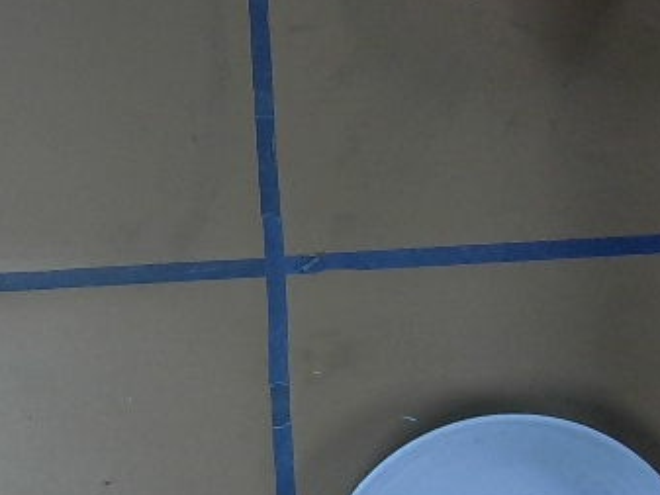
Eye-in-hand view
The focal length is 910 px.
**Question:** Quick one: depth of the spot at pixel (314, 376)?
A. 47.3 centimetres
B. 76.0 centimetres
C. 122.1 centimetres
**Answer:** A

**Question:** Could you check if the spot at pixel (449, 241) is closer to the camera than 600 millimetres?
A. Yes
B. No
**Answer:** A

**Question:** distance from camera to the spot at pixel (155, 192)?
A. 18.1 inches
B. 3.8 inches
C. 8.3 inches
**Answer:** A

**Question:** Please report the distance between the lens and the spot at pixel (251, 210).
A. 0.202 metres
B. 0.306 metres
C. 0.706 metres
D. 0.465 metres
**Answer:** D

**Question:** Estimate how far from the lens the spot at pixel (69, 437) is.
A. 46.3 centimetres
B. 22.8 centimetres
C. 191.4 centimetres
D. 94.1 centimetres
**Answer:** A

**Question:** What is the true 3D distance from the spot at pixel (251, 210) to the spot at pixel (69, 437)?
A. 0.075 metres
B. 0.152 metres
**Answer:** B

